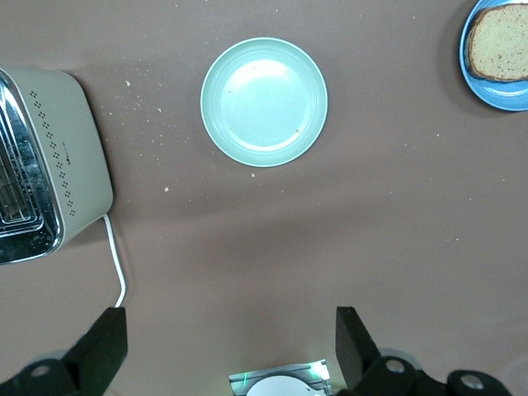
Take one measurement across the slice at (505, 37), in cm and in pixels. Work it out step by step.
True span ≈ 10.8 cm
Opposite edges: (505, 5), (505, 81)
Apparent span = 81 − 5 = 76 px
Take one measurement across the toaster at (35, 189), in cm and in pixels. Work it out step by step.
True span ≈ 24.4 cm
Opposite edges: (35, 70), (35, 257)
Apparent span = 257 − 70 = 187 px
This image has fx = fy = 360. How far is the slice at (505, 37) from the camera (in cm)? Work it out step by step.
Depth = focal length × true span ÷ apparent span = 360 × 10.8 ÷ 76 = 51.2 cm
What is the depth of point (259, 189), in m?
0.611
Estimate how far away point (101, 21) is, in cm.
55.3
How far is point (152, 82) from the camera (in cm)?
57.2
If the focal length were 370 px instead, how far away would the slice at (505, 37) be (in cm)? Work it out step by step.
Depth = focal length × true span ÷ apparent span = 370 × 10.8 ÷ 76 = 52.6 cm
